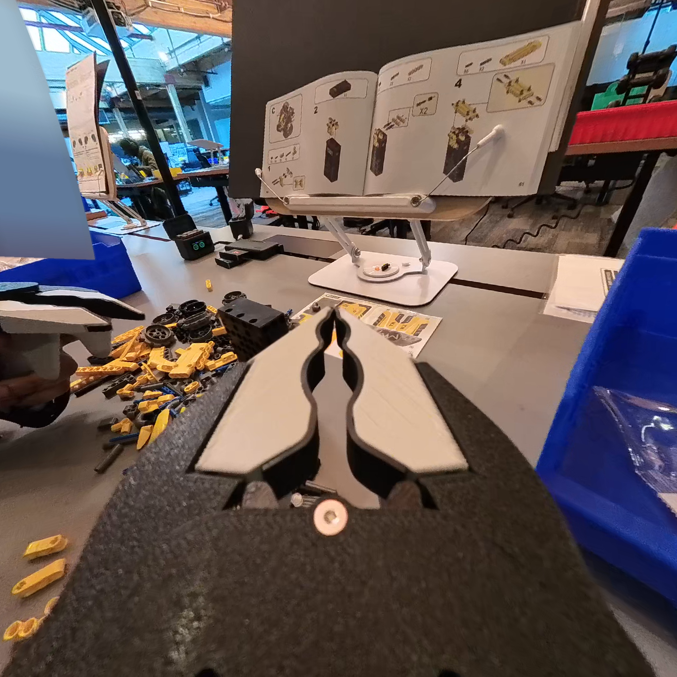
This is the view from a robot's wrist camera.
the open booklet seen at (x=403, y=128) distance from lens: 12.0 inches.
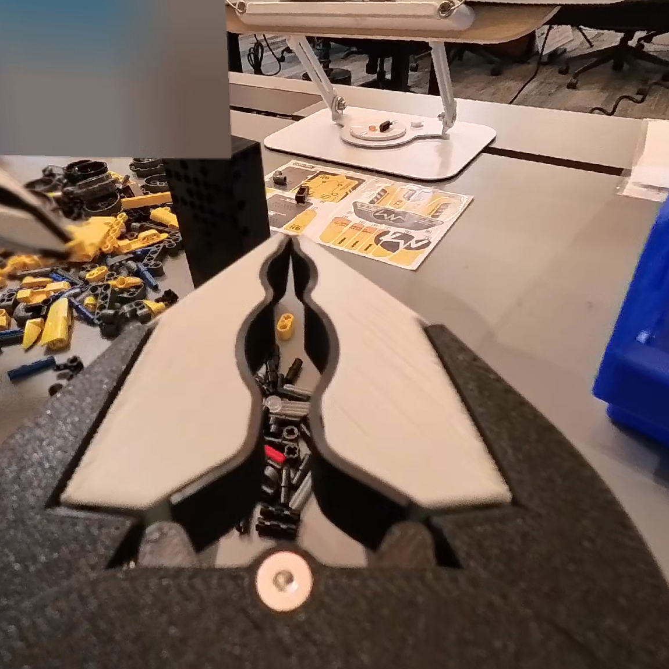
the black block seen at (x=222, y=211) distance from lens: 9.6 inches.
